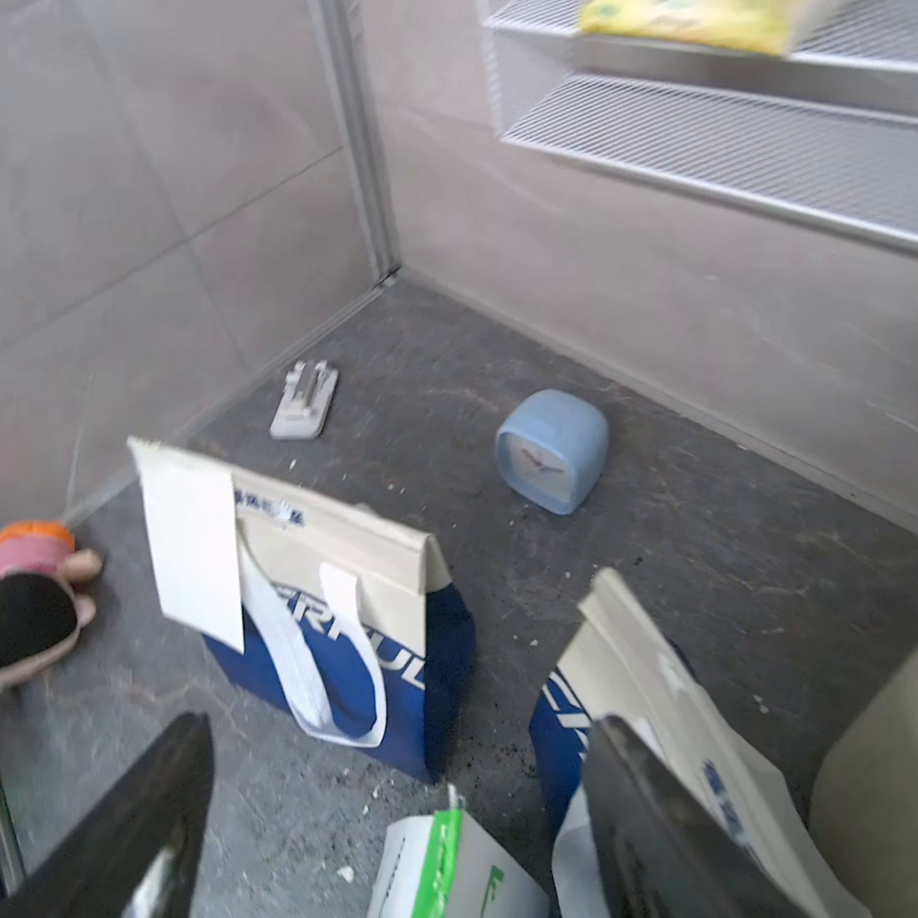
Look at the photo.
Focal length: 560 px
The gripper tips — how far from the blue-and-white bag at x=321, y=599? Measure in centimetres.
25.2cm
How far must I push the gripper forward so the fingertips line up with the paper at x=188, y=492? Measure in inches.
8.3in
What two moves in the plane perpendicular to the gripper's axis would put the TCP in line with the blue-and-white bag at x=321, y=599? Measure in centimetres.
left 5.4cm, down 15.3cm
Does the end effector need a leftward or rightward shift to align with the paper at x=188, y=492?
left
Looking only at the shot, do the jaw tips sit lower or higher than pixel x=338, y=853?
higher
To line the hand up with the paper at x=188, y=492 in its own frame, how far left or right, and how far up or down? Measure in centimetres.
left 13.0cm, down 9.4cm
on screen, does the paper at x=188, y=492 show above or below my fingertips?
above
